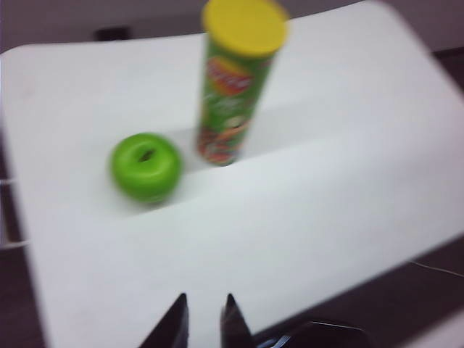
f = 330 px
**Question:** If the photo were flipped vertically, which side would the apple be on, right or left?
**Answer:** left

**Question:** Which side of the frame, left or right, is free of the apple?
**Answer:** right

